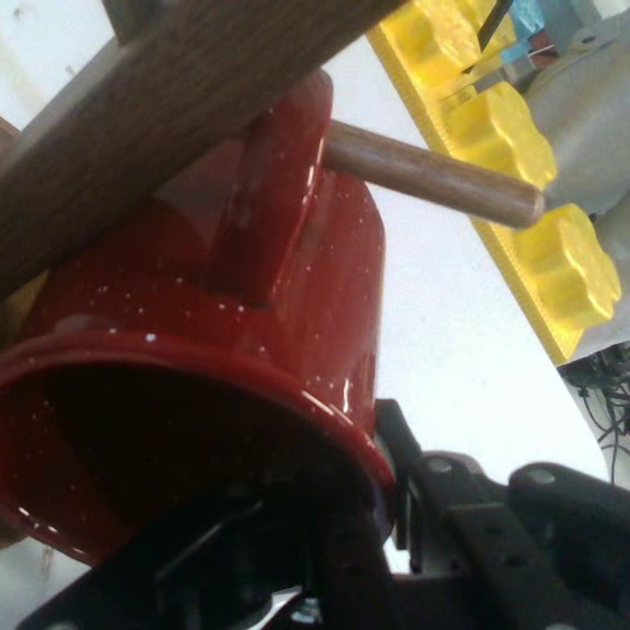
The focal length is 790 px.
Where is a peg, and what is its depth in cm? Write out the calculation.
Position in the image: (435, 179)
Opposite edges: (326, 143), (543, 213)
Apparent size = sqrt((543 - 326)^2 + (213 - 143)^2) = 228 px
True size ≈ 4.5 cm
Distance from the camera = focal length * true size / apparent size = 790 * 4.5 / 228 = 15.6 cm
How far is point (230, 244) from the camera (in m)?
0.145
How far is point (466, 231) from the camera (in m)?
0.538
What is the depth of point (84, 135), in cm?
15.4
